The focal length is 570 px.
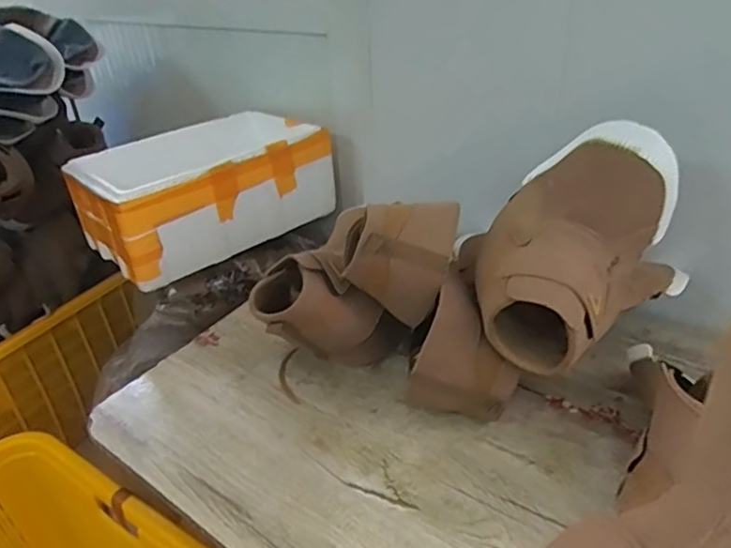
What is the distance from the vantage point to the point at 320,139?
105.3cm

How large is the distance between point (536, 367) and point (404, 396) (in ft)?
0.57

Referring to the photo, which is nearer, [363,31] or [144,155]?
[363,31]

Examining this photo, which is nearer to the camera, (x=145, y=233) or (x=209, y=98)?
(x=145, y=233)

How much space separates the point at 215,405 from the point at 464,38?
61.2 centimetres

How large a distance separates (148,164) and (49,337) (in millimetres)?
485

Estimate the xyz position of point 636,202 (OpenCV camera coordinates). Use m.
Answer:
(0.291, -0.077, 0.630)

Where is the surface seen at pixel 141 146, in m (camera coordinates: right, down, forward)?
(-0.439, -0.249, 1.093)

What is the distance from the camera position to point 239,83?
139.2 cm

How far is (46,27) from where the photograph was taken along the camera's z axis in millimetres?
1184

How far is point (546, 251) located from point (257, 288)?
1.178ft

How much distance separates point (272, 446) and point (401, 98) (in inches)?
22.35

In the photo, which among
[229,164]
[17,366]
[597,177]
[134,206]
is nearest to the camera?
[597,177]

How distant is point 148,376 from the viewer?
2.572ft

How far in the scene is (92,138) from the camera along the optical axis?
1193 millimetres

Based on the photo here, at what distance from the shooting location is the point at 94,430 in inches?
27.65

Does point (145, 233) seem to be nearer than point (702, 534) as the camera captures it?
No

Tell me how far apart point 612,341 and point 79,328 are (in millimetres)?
1139

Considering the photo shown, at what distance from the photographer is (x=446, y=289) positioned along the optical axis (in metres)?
0.66

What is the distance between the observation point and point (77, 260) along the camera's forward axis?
4.081 feet

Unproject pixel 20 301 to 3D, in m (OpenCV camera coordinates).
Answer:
(-0.767, 0.062, 1.225)

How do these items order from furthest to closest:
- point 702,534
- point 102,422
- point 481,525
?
1. point 102,422
2. point 481,525
3. point 702,534

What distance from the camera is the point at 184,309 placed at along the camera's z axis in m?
1.01
